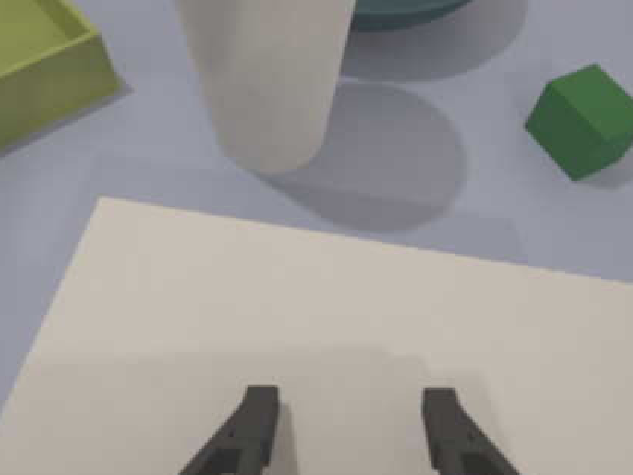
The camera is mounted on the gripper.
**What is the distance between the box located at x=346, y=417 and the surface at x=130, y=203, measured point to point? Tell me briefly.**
roughly 8.6 centimetres

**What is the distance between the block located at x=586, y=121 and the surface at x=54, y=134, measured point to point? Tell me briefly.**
roughly 23.4 centimetres

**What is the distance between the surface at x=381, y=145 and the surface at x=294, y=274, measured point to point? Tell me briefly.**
roughly 12.1 centimetres

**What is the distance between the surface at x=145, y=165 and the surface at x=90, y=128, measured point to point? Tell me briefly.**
roughly 3.4 centimetres

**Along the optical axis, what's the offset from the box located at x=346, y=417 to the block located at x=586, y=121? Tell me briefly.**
9.4 centimetres farther.

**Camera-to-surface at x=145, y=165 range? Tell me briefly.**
I'd say 23.9 centimetres.

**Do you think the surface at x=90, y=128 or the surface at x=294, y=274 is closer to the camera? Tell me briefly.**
The surface at x=294, y=274 is in front.

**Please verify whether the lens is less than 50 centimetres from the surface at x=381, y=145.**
yep

